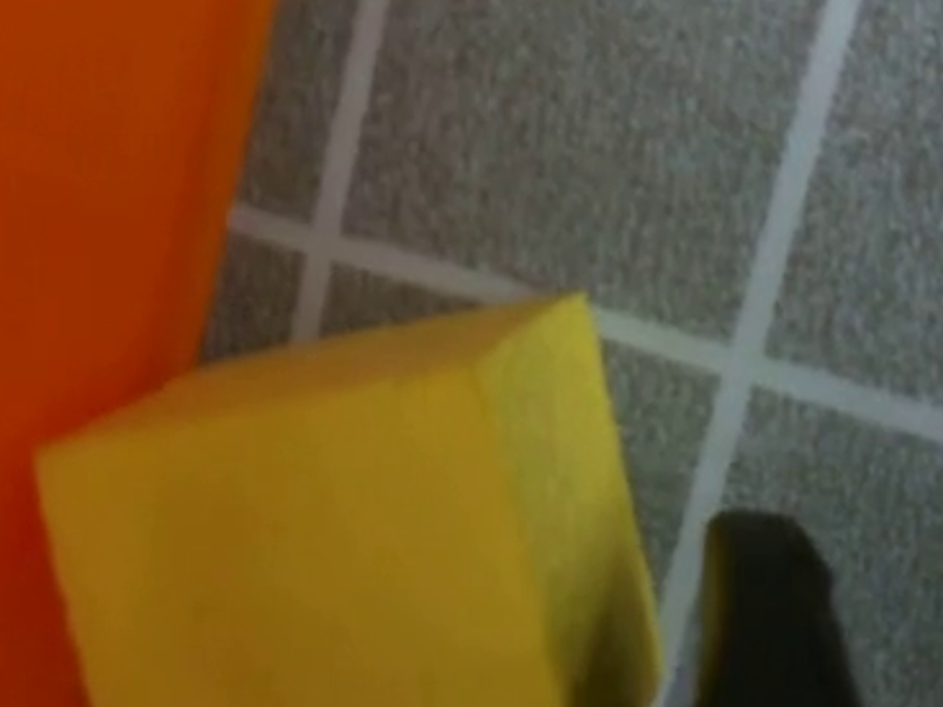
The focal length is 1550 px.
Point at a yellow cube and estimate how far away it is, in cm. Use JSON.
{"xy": [348, 561], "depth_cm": 10.1}
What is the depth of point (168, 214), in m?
0.126
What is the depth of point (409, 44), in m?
0.134
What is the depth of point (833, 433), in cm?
13.0
